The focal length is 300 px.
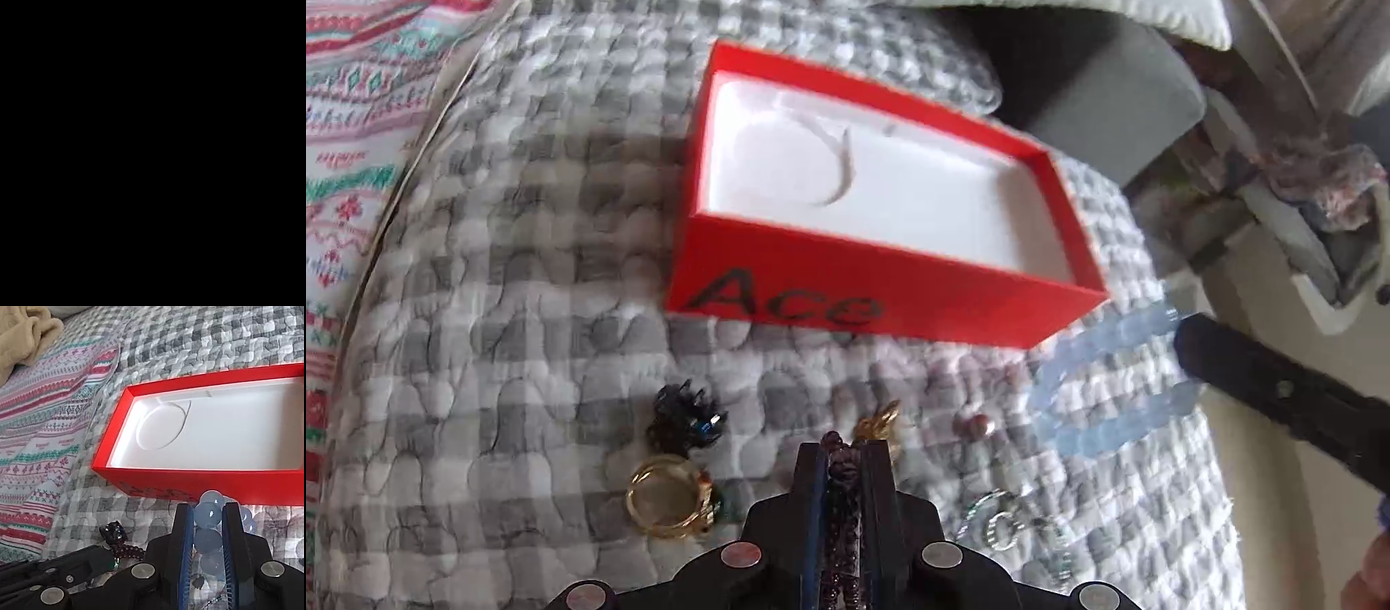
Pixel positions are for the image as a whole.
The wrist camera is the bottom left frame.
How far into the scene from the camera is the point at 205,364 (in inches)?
13.35

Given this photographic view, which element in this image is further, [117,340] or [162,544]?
[117,340]

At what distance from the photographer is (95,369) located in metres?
0.527

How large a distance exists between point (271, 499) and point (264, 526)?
0.89 inches

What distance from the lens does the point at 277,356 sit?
29.0 centimetres

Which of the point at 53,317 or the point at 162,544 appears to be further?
the point at 53,317

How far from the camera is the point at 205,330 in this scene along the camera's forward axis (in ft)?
1.337

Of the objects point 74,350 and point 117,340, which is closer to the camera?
point 117,340

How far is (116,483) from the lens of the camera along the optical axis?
27.5 cm

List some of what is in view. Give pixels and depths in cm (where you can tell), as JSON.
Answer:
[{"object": "striped blanket", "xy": [24, 444], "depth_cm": 60.0}, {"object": "pale blue bead bracelet", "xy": [211, 522]}]

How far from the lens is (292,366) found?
198 millimetres

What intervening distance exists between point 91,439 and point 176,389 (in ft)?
0.541

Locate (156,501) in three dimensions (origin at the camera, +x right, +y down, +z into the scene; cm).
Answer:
(0.4, 4.1, 28.0)

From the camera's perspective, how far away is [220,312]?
0.414m

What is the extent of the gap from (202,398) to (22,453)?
0.437 m

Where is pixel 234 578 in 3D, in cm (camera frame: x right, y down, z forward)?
(2.1, 3.4, 7.6)

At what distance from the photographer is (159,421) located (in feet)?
0.913

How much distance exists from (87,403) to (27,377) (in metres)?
0.347
